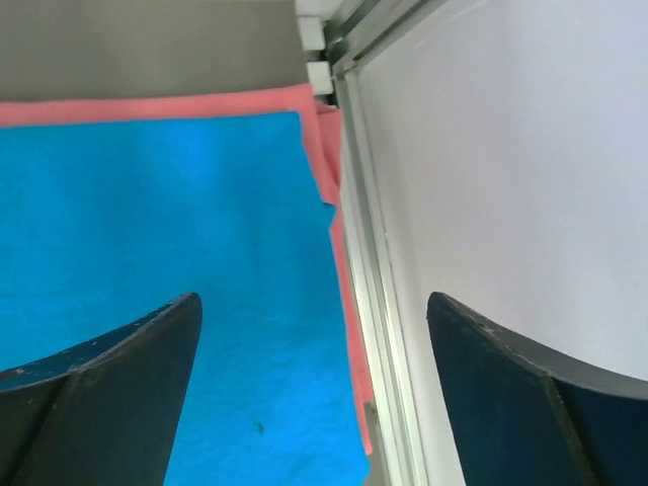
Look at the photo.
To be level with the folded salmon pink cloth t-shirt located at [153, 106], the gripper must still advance ten centimetres.
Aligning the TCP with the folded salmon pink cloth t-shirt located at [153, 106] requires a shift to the left.
